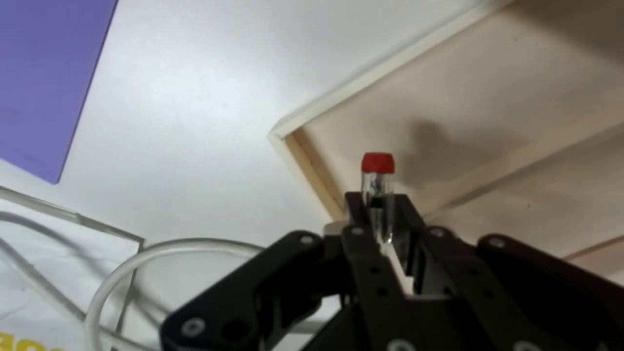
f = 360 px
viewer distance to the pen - 16.5 centimetres
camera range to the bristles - no bristles visible
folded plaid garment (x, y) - not found
